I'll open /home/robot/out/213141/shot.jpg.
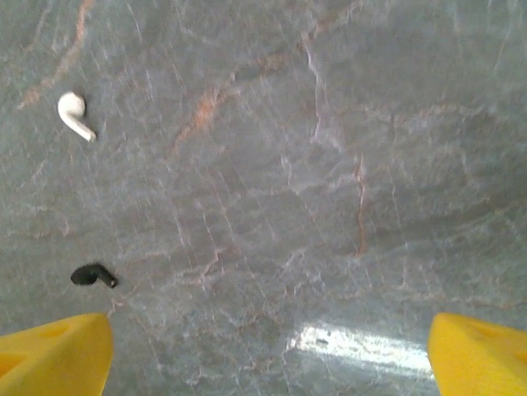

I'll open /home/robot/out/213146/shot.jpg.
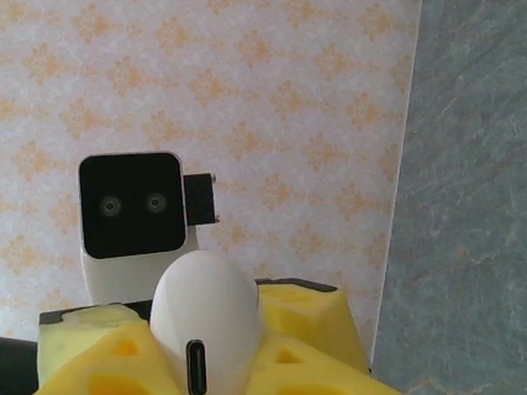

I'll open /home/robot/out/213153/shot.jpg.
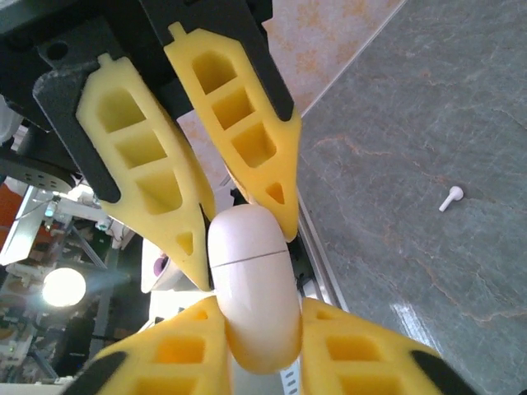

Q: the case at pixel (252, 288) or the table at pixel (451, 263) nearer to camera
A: The case
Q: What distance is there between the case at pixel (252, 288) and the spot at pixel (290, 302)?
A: About 11 millimetres
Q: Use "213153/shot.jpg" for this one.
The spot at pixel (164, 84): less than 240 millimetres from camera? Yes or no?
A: Yes
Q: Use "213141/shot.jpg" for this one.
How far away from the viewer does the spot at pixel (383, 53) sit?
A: About 133 millimetres
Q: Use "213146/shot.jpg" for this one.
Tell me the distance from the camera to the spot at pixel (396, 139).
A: About 783 millimetres
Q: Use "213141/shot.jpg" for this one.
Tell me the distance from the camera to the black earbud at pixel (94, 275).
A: About 247 millimetres
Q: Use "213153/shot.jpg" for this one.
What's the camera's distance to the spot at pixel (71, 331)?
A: About 2626 millimetres
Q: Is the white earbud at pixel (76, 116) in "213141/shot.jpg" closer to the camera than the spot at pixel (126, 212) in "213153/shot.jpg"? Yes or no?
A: No
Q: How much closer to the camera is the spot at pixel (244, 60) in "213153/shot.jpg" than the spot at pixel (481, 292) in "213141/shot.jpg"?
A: 39 millimetres
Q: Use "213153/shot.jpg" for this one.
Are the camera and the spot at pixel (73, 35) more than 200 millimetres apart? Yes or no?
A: No
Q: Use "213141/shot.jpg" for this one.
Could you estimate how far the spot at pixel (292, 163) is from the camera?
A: About 160 millimetres
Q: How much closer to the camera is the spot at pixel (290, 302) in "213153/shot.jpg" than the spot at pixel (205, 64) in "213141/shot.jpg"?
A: 97 millimetres
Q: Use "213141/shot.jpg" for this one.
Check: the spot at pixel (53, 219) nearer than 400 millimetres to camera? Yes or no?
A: Yes
